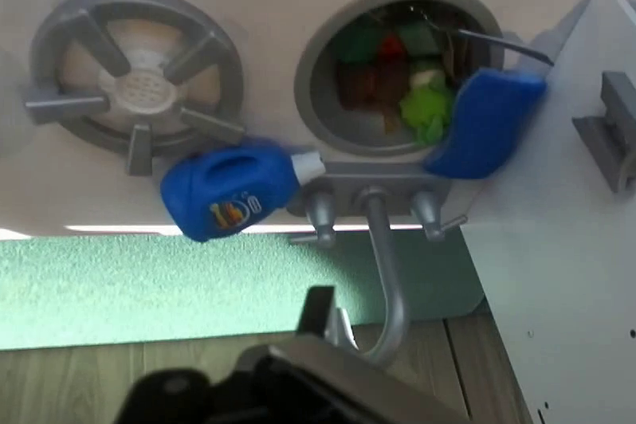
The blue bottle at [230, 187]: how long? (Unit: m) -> 0.119
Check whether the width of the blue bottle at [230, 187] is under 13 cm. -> yep
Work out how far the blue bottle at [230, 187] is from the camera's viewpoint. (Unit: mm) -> 418
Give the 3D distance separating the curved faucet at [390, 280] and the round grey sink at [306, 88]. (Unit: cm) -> 16.4
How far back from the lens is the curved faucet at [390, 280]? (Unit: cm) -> 46.9
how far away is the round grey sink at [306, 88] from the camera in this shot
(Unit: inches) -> 16.1
